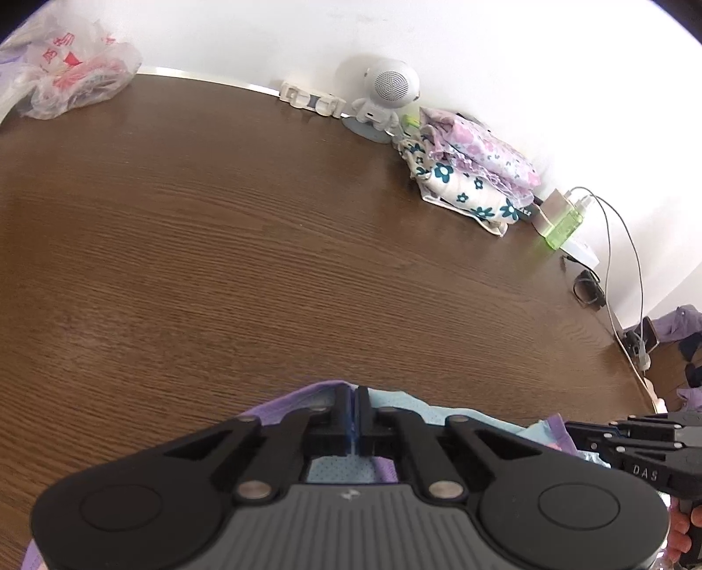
What's the distance from my viewpoint to the spot at (x=395, y=80) (cm)? Roughly is fine.
Answer:
36 cm.
Depth reading at the green bottle at pixel (x=566, y=223) (cm)? Roughly is fine.
Answer:
48 cm.
What's the depth to the dark wooden table at pixel (x=263, y=241) (cm)? Roughly is fine.
Answer:
22 cm.
Of the spot at (x=415, y=497) and the spot at (x=619, y=212), which has the smaller depth?
Answer:
The spot at (x=415, y=497).
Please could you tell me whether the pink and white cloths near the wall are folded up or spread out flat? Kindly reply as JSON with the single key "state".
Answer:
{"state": "folded up"}
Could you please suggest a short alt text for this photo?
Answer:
Black gripper above a dark wooden table
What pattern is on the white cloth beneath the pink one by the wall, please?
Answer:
Blue-green flowers
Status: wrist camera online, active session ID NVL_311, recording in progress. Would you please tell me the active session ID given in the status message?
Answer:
NVL_311
